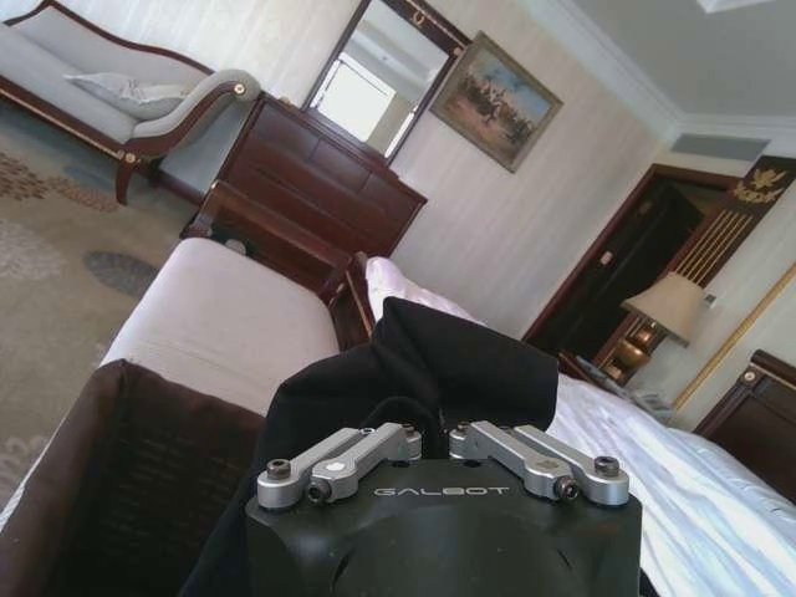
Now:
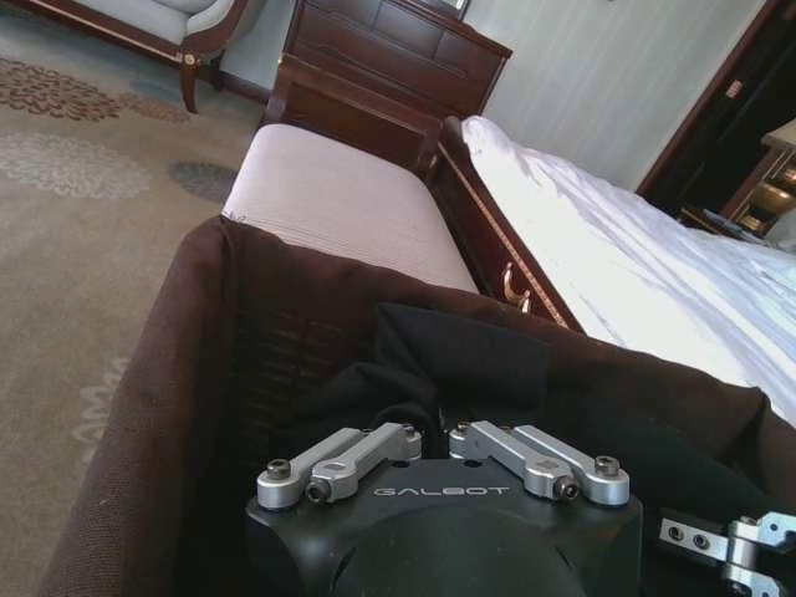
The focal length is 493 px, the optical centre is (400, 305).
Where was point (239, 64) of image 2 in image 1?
[179, 166]
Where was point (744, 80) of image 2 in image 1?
[614, 252]
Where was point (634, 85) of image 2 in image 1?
[529, 242]
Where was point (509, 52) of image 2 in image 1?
[425, 200]
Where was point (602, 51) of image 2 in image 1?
[504, 211]
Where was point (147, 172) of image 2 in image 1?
[61, 256]
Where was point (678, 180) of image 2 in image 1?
[562, 326]
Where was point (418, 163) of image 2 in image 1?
[325, 288]
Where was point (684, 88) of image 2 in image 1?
[568, 251]
